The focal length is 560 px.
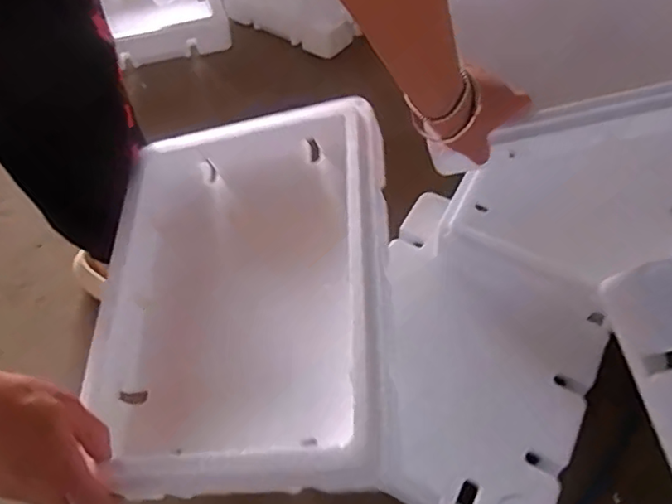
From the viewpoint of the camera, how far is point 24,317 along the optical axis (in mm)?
698

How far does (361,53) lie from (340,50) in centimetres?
3.9

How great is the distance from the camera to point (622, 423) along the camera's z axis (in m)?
0.586

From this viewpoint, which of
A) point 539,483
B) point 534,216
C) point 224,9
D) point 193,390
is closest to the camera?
point 193,390

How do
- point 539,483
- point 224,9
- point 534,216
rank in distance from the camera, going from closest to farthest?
point 539,483
point 534,216
point 224,9

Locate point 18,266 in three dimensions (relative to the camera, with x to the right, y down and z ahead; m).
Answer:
(-0.421, 0.019, 0.742)

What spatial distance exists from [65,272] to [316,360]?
43.9cm

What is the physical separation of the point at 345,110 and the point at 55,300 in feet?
1.488

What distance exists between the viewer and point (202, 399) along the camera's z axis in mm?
473

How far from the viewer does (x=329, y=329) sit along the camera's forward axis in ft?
1.573

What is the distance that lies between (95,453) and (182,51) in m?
0.756

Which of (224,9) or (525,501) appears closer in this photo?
(525,501)

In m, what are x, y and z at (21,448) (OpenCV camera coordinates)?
(-0.219, 0.136, 0.394)

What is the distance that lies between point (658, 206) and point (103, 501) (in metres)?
0.656

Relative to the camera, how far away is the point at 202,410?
468 millimetres

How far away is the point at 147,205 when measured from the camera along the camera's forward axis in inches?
23.03

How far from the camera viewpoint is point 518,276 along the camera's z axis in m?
0.602

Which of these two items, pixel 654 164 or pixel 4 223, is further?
pixel 4 223

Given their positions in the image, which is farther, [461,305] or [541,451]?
[461,305]

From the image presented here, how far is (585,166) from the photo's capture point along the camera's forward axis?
69.2cm

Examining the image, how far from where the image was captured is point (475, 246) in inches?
24.43

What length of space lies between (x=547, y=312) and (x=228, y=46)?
0.740 metres

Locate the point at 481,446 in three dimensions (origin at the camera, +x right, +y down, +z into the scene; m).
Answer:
(0.140, 0.186, 0.548)
